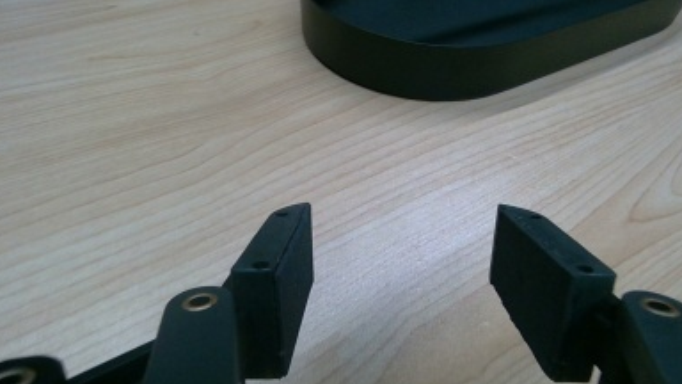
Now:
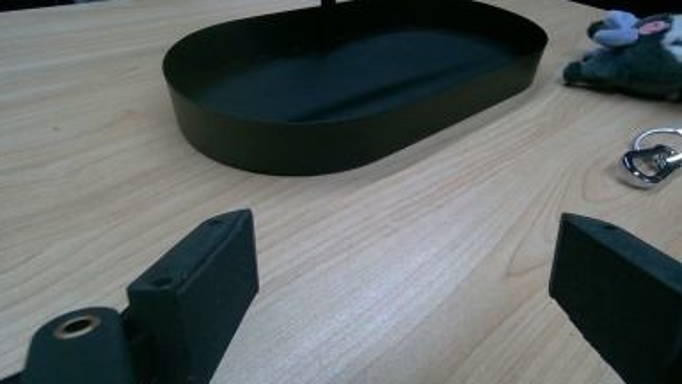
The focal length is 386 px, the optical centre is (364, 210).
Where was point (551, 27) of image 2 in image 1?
out of view
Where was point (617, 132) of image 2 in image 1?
out of view
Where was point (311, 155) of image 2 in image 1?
[439, 80]
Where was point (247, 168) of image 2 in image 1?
[374, 87]
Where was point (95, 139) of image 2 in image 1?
[230, 46]
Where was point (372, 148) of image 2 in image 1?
[497, 79]
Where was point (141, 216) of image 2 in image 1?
[280, 122]
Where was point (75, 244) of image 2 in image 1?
[228, 141]
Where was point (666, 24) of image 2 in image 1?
out of view
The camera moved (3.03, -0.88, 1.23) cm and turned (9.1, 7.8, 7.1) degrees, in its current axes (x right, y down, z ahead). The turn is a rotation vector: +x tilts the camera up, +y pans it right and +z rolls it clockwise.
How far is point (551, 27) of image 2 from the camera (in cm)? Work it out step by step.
In image 1: out of view, so can't triangulate
Estimated depth ≈ 42.3 cm
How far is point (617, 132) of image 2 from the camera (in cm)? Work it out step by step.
In image 1: out of view, so can't triangulate
Estimated depth ≈ 25.6 cm
